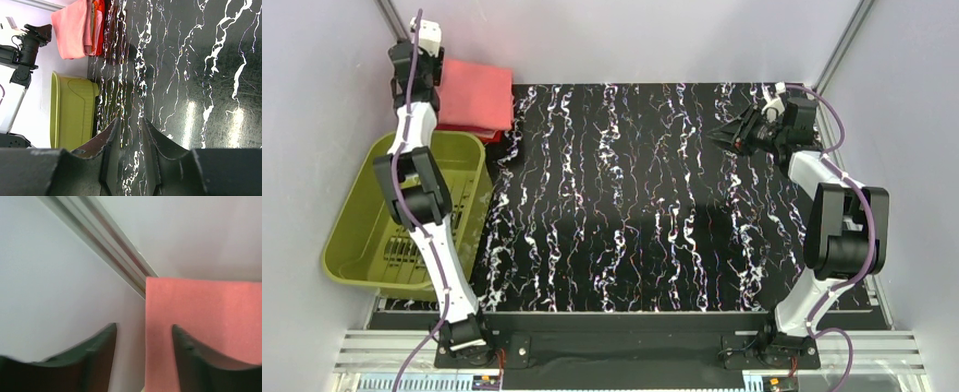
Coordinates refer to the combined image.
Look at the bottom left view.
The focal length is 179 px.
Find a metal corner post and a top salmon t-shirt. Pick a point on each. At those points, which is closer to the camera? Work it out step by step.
Metal corner post: pixel (105, 245), depth ≈ 20.8 cm
Top salmon t-shirt: pixel (218, 319), depth ≈ 16.9 cm
Depths: 16.9 < 20.8
Closer: top salmon t-shirt
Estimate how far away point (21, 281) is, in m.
0.143
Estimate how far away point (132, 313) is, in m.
0.277
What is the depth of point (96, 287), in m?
0.213
